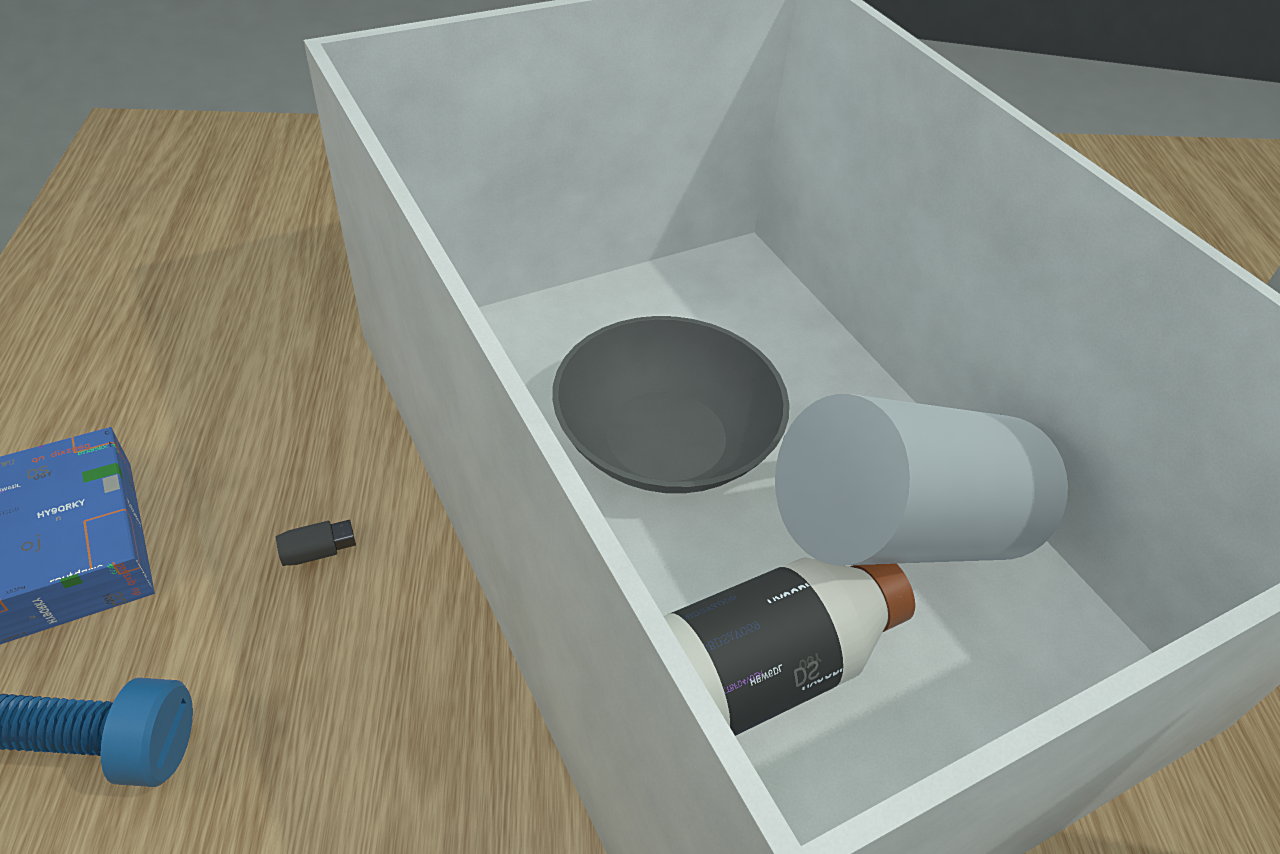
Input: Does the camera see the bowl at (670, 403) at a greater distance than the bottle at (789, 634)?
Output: yes
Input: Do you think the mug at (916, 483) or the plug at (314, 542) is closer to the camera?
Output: the mug
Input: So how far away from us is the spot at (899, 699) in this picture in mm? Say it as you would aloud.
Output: four hundred two millimetres
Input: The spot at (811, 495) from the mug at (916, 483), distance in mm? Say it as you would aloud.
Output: forty-six millimetres
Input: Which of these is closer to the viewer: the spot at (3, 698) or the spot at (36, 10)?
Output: the spot at (3, 698)
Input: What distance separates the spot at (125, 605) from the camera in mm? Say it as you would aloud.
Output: four hundred twelve millimetres
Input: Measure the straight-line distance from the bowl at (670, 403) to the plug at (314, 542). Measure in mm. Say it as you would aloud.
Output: one hundred ninety millimetres
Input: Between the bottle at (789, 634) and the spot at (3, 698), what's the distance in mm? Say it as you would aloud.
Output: two hundred ninety-four millimetres
